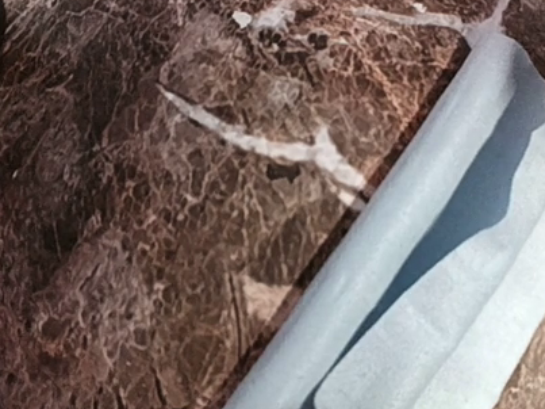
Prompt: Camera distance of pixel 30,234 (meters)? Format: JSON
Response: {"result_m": 0.112}

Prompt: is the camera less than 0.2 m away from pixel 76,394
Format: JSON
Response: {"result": true}

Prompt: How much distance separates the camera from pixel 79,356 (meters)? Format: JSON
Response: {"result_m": 0.108}

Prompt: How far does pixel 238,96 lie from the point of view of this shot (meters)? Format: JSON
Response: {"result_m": 0.122}

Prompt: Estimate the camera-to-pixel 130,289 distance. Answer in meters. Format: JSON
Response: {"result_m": 0.112}

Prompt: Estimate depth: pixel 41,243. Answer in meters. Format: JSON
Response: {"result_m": 0.112}

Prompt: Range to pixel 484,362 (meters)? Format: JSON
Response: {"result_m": 0.112}

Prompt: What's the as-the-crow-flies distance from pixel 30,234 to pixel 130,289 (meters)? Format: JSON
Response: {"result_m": 0.031}

